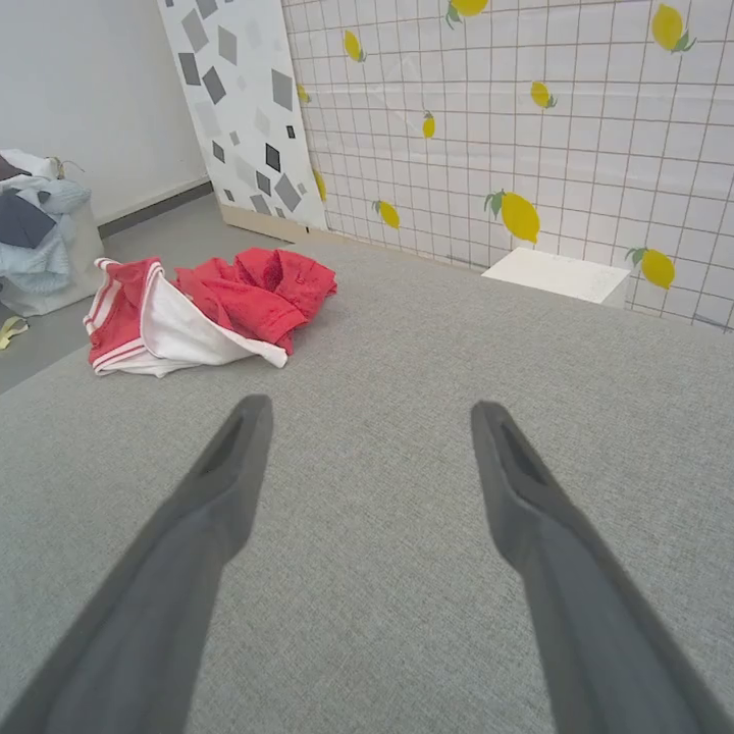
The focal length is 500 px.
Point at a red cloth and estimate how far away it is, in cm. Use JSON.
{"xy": [259, 294], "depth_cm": 39.9}
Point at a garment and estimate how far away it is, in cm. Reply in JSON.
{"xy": [155, 337], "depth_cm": 40.7}
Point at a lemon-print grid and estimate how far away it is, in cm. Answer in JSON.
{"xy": [640, 164], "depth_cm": 77.3}
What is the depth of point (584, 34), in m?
0.73
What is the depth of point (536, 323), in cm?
40.5
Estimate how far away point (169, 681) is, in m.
0.06
